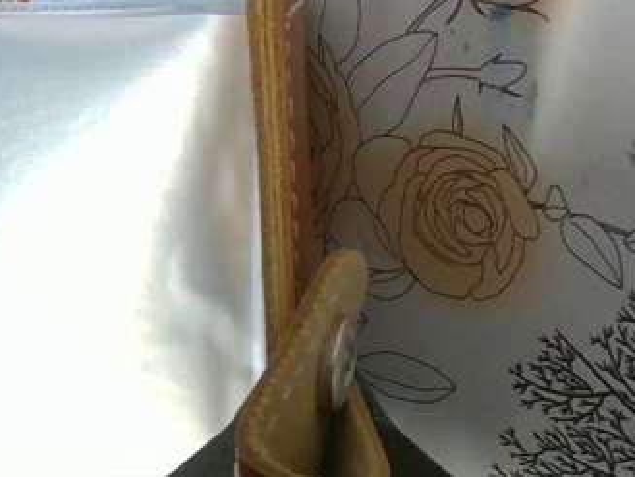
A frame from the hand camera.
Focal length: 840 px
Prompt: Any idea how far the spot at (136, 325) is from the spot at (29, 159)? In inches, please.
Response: around 1.3 inches

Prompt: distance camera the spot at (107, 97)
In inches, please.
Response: around 5.3 inches

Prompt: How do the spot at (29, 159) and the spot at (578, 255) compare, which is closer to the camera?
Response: the spot at (578, 255)

